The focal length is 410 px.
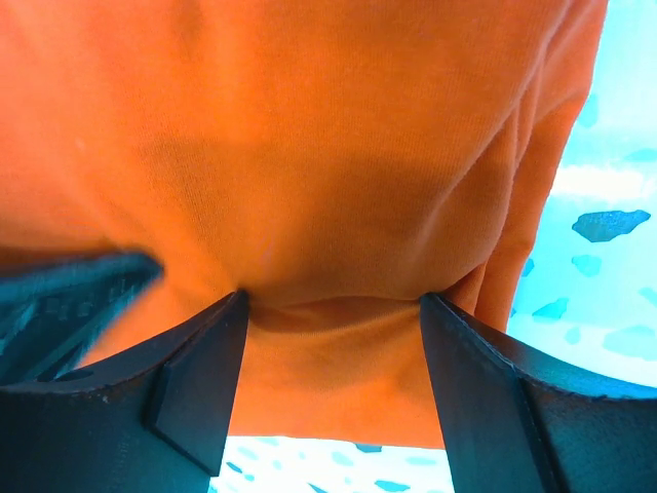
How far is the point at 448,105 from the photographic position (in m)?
0.096

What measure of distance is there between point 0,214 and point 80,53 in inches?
2.97

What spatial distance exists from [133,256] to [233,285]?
35 millimetres

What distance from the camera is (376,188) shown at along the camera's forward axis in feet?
0.361

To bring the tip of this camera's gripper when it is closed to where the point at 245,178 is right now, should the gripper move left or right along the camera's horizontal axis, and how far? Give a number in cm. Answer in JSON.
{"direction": "left", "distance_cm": 2.5}

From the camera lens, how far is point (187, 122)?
0.360 ft

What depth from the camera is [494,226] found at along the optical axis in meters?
0.116

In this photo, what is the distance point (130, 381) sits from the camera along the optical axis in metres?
0.069

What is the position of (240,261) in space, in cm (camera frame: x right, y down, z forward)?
(-3.1, 0.3, 13.2)

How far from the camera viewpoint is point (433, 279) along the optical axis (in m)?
0.128

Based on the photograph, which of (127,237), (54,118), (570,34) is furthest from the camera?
(127,237)

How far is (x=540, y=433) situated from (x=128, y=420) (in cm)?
6.6

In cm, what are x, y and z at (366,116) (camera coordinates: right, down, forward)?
(0.8, -3.4, 10.1)

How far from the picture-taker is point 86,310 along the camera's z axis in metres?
0.131

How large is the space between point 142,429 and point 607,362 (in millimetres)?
155

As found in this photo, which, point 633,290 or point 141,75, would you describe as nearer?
point 141,75

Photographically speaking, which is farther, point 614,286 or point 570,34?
point 614,286

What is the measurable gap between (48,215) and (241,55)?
9.8cm

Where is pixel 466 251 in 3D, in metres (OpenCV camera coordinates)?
(0.039, -0.001, 0.120)

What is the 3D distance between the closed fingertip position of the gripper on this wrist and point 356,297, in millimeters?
14

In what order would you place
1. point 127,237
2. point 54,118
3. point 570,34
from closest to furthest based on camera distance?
point 570,34 < point 54,118 < point 127,237

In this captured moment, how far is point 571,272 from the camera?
0.134 m

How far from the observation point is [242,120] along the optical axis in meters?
0.107

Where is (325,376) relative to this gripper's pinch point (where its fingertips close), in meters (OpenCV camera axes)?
(-0.003, 0.031, 0.011)

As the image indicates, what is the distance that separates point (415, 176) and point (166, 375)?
7.5 cm

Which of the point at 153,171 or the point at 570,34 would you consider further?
the point at 153,171

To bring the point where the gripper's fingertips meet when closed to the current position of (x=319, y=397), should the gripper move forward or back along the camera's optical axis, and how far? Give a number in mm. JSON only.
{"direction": "forward", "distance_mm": 19}
